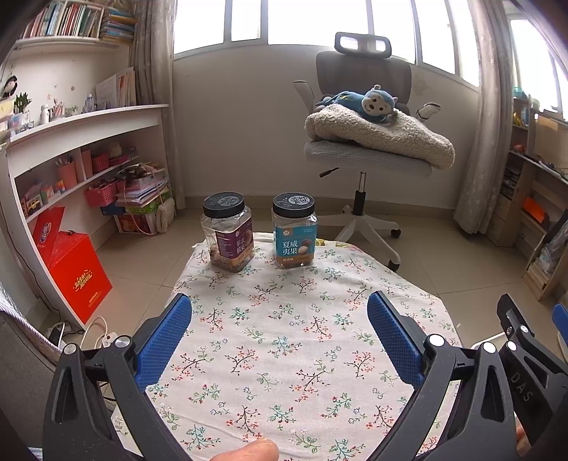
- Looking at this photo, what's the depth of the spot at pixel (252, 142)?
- It's 1222 millimetres away.
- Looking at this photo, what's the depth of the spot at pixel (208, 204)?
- It's 453 millimetres away.
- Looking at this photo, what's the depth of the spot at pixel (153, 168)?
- It's 1072 millimetres away.
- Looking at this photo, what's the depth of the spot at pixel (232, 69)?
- It's 983 millimetres away.
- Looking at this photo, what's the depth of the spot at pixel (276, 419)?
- It's 229 millimetres away.
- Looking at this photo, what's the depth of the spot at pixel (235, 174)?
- It's 1331 millimetres away.
